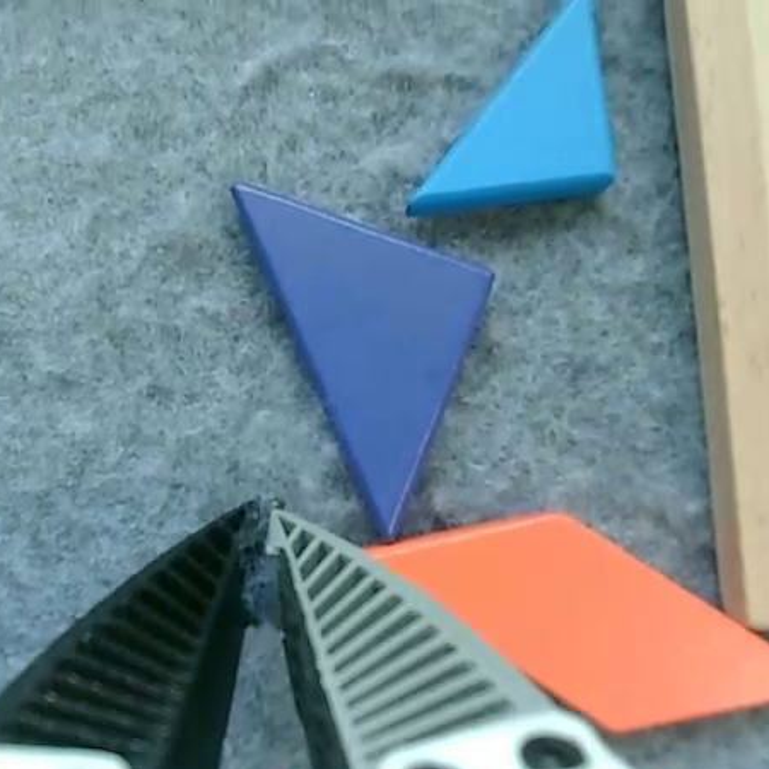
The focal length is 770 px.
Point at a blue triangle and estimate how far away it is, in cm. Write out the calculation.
Location: (540, 144)
Edge pixels: (491, 99), (604, 188)
Size in the image = √((604 − 491)² + (188 − 99)²) = 144 px
True size ≈ 2.4 cm
Distance = focal length × true size / size in the image = 770 × 2.4 / 144 = 12.8 cm
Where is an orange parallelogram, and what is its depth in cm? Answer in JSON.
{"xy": [609, 633], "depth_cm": 11.9}
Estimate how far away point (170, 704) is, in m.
0.09
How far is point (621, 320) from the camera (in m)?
0.13
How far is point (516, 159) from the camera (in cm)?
12.7
